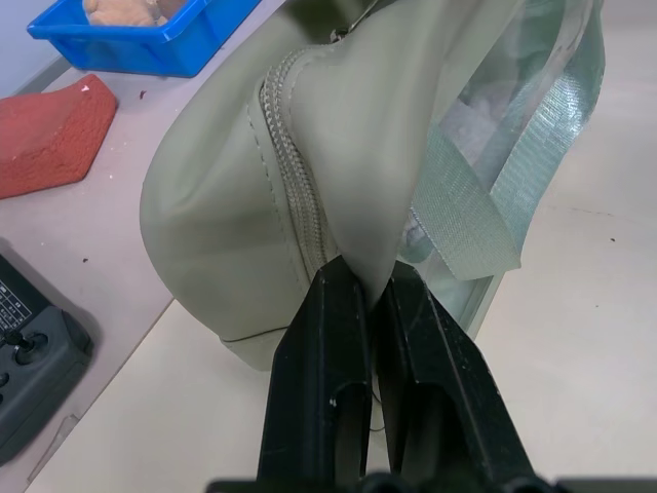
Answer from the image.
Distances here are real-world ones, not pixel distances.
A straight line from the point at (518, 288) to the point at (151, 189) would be 7 in long.
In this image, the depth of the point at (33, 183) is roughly 15 in.
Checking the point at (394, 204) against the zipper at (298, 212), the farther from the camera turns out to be the zipper at (298, 212).
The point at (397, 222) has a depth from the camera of 3 in.
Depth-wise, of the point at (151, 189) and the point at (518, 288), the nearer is the point at (151, 189).
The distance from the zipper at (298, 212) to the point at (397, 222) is 1 in.
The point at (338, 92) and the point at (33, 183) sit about 17 in from each other.
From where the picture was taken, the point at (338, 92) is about 3 in away.
